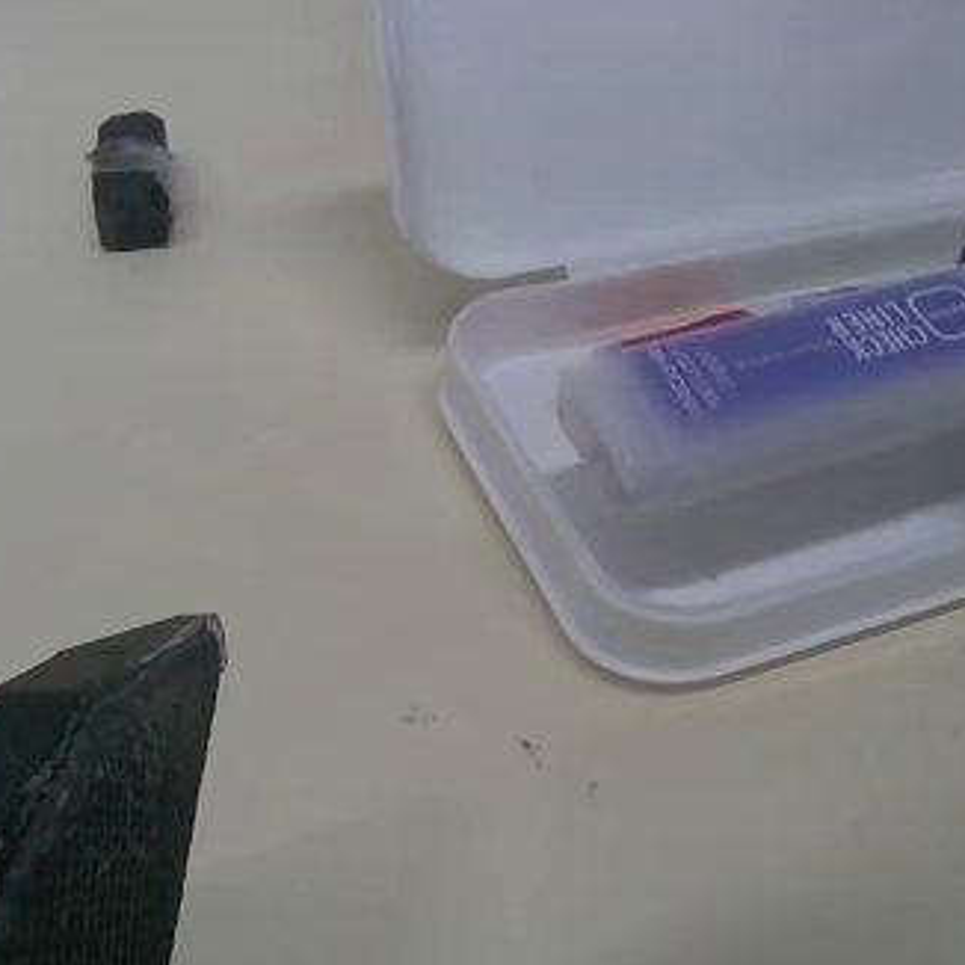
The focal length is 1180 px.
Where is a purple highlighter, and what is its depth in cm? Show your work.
Position in the image: (833, 377)
Endpoints: (854, 287), (896, 448)
Size in the image = √((896 − 854)² + (448 − 287)²) = 166 px
Physical size ≈ 2.8 cm
Distance from the camera = focal length × physical size ÷ size in the image = 1180 × 2.8 ÷ 166 = 19.9 cm
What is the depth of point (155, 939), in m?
0.082
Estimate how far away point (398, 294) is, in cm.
25.1
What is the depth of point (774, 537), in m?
0.213
